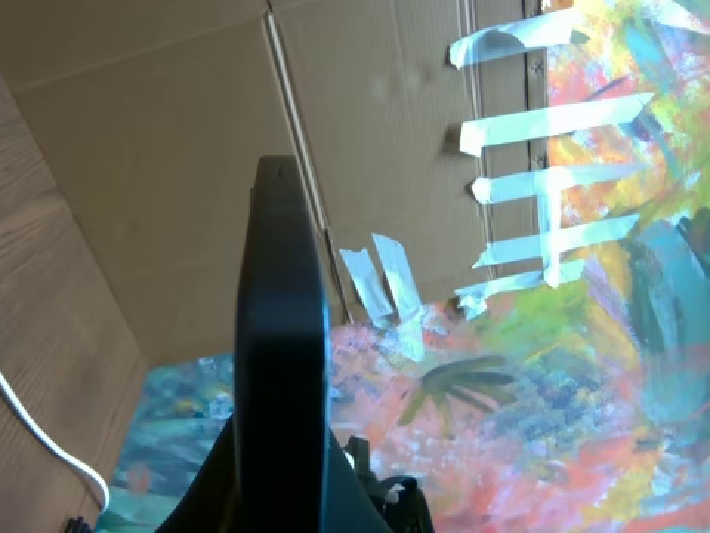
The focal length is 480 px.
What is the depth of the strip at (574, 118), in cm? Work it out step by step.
Actual size ~ 34.1 cm
Opposite edges: (460, 141), (646, 104)
Size in pixels = sqrt((646 - 460)**2 + (141 - 104)**2) = 190 px
Depth = focal length * actual size / size in pixels = 480 * 34.1 / 190 = 86.1 cm
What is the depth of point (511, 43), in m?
0.794
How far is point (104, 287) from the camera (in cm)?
95.9
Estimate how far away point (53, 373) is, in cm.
72.3
